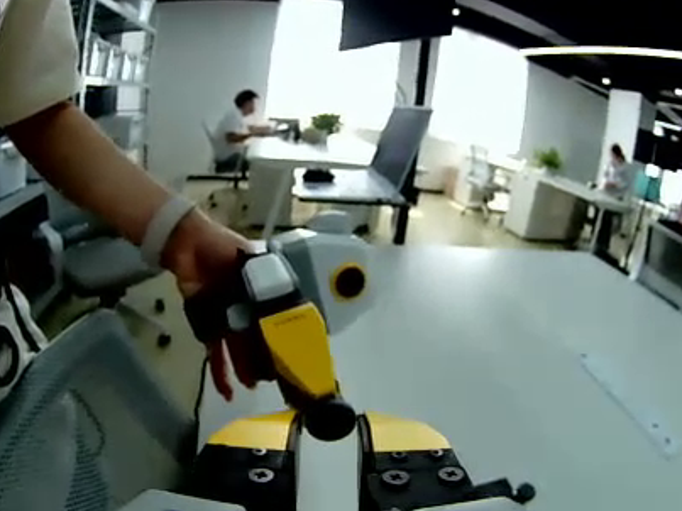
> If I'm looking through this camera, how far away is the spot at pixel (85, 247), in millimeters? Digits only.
1341
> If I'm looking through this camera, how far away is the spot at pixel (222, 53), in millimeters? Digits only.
3650
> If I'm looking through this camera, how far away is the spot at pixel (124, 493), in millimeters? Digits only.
211
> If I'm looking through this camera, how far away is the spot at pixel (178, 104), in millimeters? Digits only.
3756
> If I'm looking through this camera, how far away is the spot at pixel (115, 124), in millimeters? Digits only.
2260
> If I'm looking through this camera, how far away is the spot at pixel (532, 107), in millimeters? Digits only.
4864
